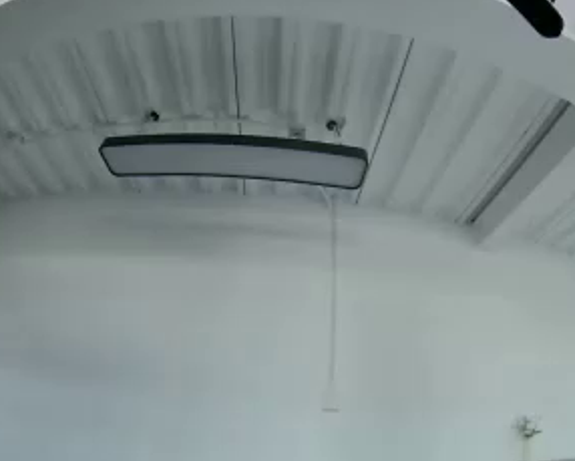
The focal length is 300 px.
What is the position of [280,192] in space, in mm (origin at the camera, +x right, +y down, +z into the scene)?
(-43, -241, 1971)

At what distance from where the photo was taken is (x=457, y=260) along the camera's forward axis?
179.5 centimetres

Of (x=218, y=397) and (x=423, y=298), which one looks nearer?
(x=218, y=397)

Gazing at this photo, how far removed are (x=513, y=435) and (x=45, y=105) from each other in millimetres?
3103

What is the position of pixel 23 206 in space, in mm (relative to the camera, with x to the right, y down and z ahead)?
(-1966, -329, 1945)

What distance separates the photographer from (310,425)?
1171 millimetres

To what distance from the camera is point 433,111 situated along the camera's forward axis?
141.1 cm

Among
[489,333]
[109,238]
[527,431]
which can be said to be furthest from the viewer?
[109,238]

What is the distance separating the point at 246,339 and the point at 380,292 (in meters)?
0.780

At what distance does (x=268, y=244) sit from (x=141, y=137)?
0.854 m

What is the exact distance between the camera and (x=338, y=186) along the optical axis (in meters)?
1.397

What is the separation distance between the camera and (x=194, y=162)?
1.338 m

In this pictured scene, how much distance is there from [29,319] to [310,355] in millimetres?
1661

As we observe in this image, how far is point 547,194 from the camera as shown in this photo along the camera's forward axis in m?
1.508

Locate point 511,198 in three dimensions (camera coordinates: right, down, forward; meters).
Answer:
(1.242, -0.258, 1.551)

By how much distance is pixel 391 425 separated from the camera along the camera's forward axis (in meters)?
1.183

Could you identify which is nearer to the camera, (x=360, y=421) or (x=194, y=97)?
(x=360, y=421)

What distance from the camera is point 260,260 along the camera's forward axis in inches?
66.66

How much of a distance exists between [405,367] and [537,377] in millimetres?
918

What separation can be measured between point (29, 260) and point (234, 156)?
1.558 metres

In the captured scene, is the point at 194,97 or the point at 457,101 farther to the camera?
the point at 194,97

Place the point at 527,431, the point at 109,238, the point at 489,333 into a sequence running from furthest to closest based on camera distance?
the point at 109,238, the point at 489,333, the point at 527,431

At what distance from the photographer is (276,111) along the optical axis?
60.16 inches
